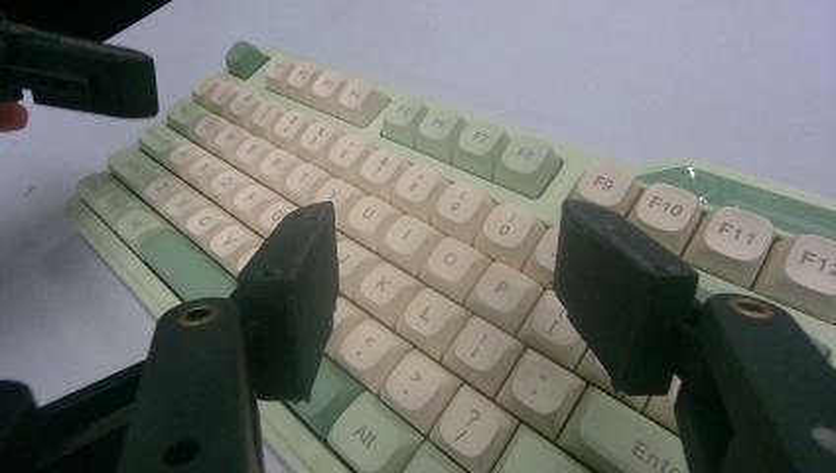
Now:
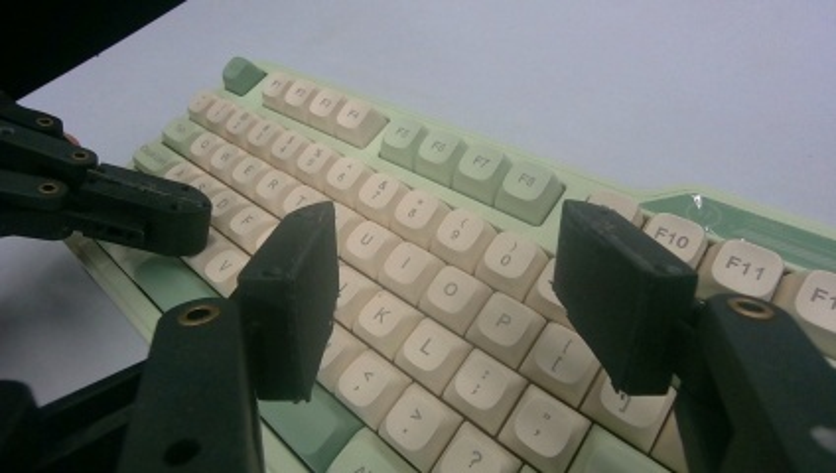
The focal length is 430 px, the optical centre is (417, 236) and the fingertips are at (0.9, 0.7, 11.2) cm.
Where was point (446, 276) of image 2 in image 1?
[445, 247]
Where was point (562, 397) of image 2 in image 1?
[559, 359]
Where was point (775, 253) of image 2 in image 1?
[767, 219]
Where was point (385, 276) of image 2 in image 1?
[386, 248]
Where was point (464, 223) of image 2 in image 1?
[463, 196]
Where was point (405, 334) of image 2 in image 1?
[405, 302]
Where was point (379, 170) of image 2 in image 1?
[380, 147]
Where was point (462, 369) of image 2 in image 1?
[461, 334]
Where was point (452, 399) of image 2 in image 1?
[451, 362]
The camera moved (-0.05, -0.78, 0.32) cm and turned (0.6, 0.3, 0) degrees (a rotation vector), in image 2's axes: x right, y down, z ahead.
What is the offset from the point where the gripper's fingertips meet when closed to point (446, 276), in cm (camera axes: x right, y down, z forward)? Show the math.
In image 1: (445, 247)
Lens distortion: small
Corrected for the turn = (445, 247) rotated by (-0.6, -0.3, 0) degrees = (443, 252)
Parallax in y = 252 - 276 = -24 px
Pixels from centre = 252 - 236 = 16 px
Depth = (focal length * move down - pixels from centre * move ahead) / parallax = (430 * (-0.78) - 16 * 0.32) / (-24) = (-335.4 - 5.12) / (-24) = -340.52 / (-24) = 14.2 cm
Right of the camera = (x - centre x) * depth / focal length = (446 - 417) * 14.2 / 430 = 1.0 cm
Down from the camera = (y - centre y) * depth / focal length = (276 - 236) * 14.2 / 430 = 1.3 cm
Offset = (right, down, depth) - fingertips = (1.0, 1.3, 14.2) - (0.9, 0.7, 11.2) = (0.1, 0.6, 3.0) cm
Would the fingertips close on that exact spot? no
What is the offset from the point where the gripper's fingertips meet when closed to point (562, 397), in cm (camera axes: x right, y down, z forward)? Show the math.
In image 1: (559, 359)
Lens distortion: small
Corrected for the turn = (559, 359) rotated by (-0.6, -0.3, 0) degrees = (557, 364)
Parallax in y = 364 - 397 = -33 px
Pixels from centre = 364 - 236 = 128 px
Depth = (focal length * move down - pixels from centre * move ahead) / parallax = (430 * (-0.78) - 128 * 0.32) / (-33) = (-335.4 - 40.96) / (-33) = -376.36 / (-33) = 11.4 cm
Right of the camera = (x - centre x) * depth / focal length = (562 - 417) * 11.4 / 430 = 3.8 cm
Down from the camera = (y - centre y) * depth / focal length = (397 - 236) * 11.4 / 430 = 4.3 cm
Offset = (right, down, depth) - fingertips = (3.8, 4.3, 11.4) - (0.9, 0.7, 11.2) = (2.9, 3.6, 0.2) cm
Would the fingertips close on that exact spot? no
